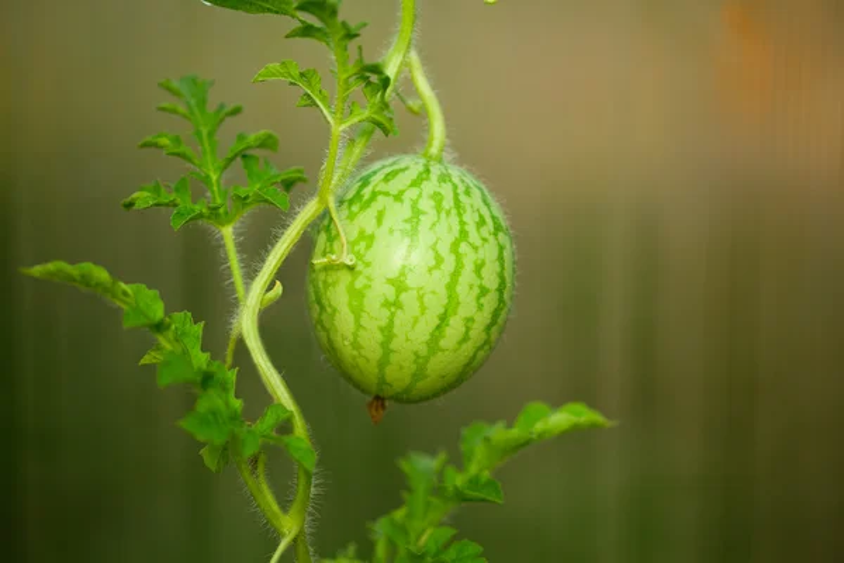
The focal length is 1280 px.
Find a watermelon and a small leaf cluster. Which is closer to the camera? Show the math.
Watermelon: pixel (412, 279), depth ~ 33.2 cm
Small leaf cluster: pixel (186, 369), depth ~ 29.9 cm
Depths: 29.9 < 33.2
Answer: small leaf cluster
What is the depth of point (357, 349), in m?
0.338
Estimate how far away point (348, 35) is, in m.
0.299
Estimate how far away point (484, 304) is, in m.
0.343
